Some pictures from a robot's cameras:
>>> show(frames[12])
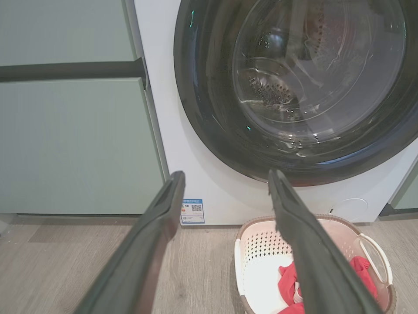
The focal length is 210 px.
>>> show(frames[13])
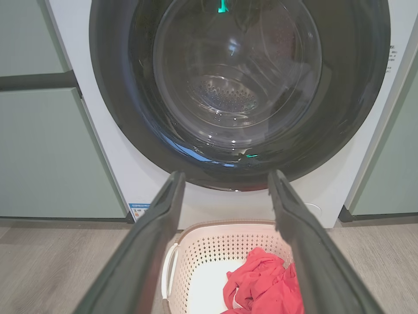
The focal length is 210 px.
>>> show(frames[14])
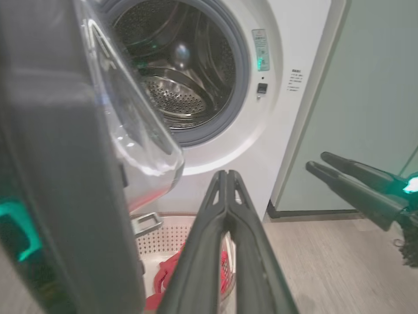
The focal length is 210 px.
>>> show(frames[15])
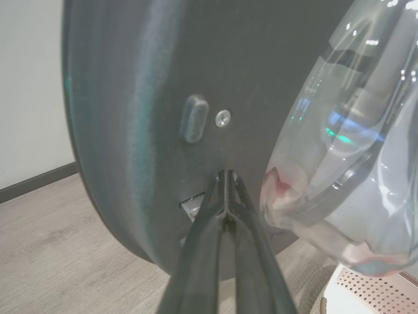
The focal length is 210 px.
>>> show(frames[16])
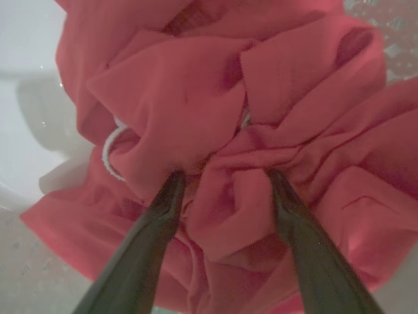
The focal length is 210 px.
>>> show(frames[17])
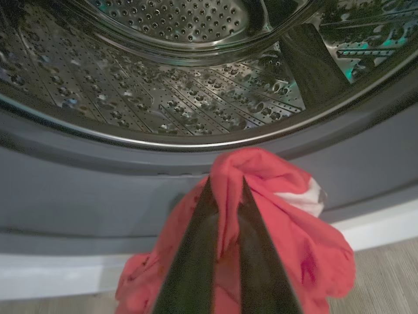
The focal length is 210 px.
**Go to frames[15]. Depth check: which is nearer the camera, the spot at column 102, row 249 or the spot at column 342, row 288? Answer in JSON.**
{"answer": "spot at column 342, row 288"}

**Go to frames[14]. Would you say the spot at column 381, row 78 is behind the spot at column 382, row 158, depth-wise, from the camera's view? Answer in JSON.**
{"answer": false}

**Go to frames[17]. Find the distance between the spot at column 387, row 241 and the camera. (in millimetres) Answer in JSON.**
{"answer_mm": 182}

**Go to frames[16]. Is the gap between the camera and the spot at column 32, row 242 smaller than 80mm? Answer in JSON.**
{"answer": false}

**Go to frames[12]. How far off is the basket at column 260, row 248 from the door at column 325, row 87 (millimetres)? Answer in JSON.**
{"answer_mm": 427}

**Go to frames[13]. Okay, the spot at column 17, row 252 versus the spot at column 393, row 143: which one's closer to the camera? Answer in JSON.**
{"answer": "spot at column 393, row 143"}

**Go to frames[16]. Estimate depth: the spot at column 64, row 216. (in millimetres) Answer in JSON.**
{"answer_mm": 137}

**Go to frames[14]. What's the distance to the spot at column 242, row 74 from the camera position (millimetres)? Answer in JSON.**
{"answer_mm": 449}

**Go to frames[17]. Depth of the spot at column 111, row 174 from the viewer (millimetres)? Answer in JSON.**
{"answer_mm": 179}

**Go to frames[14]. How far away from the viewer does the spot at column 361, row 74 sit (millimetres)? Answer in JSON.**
{"answer_mm": 442}

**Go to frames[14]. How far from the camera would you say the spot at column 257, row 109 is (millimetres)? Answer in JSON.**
{"answer_mm": 499}

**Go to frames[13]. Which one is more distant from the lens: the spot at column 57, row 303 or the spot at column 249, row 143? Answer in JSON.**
{"answer": "spot at column 57, row 303"}

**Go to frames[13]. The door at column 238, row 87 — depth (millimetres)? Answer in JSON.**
{"answer_mm": 417}

